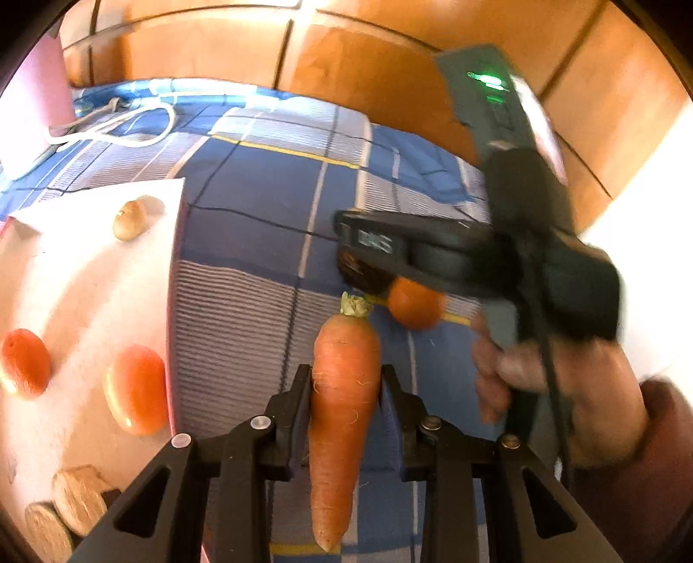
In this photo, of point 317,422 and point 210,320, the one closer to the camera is point 317,422.
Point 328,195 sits 222 mm from the camera.
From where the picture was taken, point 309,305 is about 162 mm away.
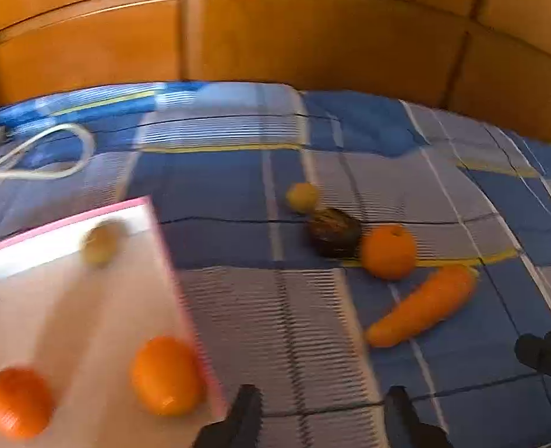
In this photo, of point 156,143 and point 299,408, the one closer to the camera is point 299,408.
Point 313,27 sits 426 mm from the camera.
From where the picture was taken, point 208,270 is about 238 mm away.
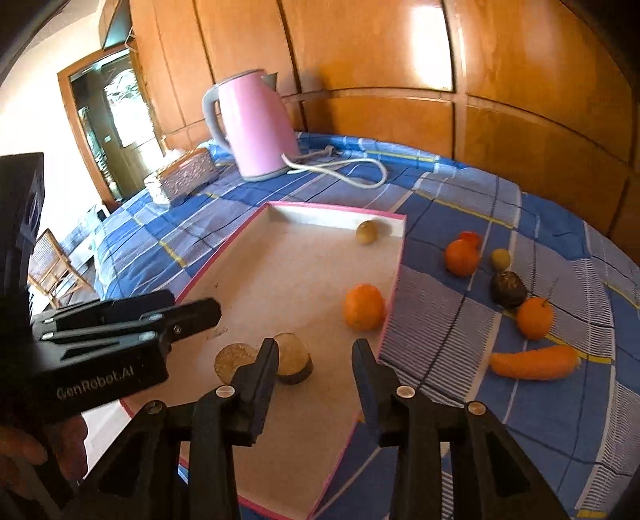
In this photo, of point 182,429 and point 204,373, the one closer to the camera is point 182,429.
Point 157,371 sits 73 mm from the camera.
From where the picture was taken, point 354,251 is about 270 mm away.
